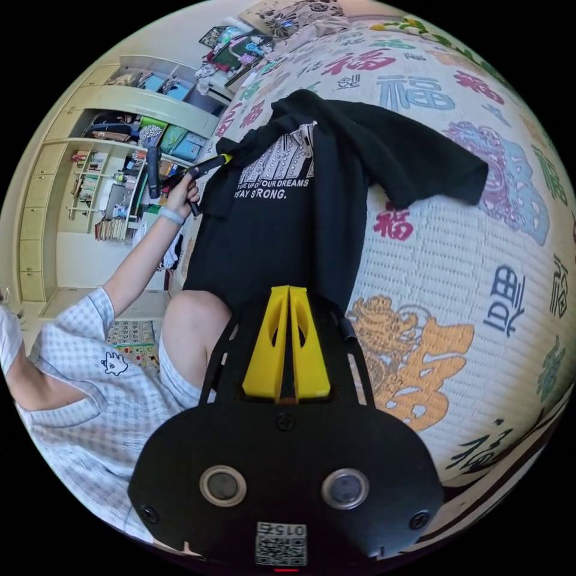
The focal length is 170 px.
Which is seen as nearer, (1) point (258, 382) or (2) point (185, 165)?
(1) point (258, 382)

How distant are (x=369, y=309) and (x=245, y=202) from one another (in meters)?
0.333

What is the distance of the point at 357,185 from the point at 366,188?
0.014 m

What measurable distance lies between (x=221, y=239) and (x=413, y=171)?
0.415 meters

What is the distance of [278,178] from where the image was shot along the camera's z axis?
0.278 meters

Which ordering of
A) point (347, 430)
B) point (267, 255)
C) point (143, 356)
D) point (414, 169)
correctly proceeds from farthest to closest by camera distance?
point (143, 356)
point (267, 255)
point (414, 169)
point (347, 430)

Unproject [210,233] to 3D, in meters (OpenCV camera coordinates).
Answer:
(-0.216, -0.169, 0.440)

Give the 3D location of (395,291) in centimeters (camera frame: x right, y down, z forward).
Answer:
(12.5, -0.1, 17.0)

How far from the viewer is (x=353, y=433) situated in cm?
4.0

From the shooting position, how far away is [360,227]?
0.188 metres

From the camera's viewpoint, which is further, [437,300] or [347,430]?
[437,300]

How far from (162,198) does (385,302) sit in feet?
9.663

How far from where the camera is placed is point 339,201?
20.1 cm

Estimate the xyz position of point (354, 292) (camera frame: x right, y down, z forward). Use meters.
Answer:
(0.086, 0.000, 0.203)

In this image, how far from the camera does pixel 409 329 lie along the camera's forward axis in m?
0.158

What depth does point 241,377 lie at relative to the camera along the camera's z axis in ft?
0.206

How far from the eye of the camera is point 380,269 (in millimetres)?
181

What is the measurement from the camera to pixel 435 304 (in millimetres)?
139

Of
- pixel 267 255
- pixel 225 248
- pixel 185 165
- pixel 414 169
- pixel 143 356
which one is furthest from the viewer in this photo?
pixel 185 165

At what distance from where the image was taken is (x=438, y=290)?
0.138m

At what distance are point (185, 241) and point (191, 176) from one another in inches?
16.07

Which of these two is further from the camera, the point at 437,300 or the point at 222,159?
the point at 222,159

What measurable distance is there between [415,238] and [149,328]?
2502 millimetres
